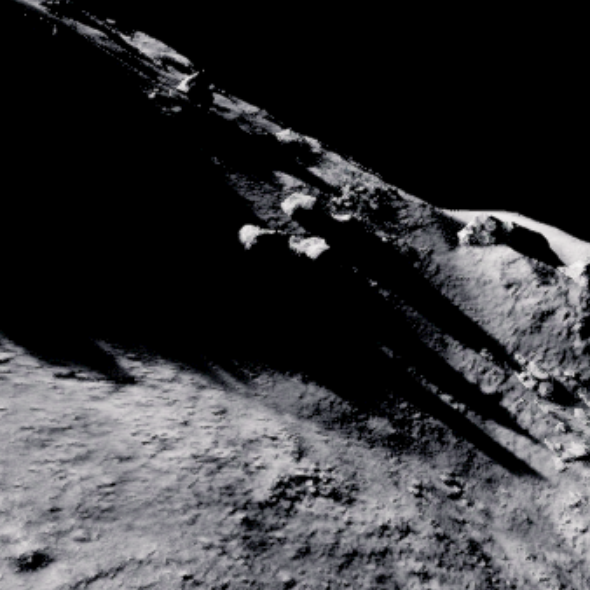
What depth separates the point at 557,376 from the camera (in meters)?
39.9

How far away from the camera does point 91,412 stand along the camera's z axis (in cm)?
1543

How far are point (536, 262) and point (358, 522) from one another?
3786 centimetres

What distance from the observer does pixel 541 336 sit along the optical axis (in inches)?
1678

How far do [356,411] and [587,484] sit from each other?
14.1 m

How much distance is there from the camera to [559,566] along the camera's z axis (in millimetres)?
24900

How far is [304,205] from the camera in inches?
1641

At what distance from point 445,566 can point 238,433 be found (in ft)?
26.1

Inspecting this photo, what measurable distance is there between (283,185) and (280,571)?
36100 mm

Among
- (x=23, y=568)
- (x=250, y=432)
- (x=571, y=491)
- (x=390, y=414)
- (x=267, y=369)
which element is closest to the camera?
(x=23, y=568)

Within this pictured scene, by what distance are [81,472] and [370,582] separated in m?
8.40

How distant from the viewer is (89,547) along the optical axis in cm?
1102

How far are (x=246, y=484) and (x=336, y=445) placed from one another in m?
7.30

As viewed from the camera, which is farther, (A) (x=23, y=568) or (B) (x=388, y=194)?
(B) (x=388, y=194)

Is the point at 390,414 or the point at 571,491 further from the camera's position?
the point at 571,491

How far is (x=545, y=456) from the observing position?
108 ft

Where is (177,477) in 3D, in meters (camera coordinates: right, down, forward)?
(-3.27, 5.00, 14.80)

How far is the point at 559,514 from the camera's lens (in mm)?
29361

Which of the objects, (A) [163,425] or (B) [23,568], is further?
(A) [163,425]

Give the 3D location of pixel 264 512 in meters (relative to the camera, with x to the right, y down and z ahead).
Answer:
(-0.95, 6.13, 15.58)

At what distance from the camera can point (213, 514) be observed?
14.2 meters

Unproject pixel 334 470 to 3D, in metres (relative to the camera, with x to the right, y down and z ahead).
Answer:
(1.29, 6.47, 20.73)

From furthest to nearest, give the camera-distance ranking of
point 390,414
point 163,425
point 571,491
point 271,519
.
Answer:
point 571,491 > point 390,414 > point 163,425 > point 271,519
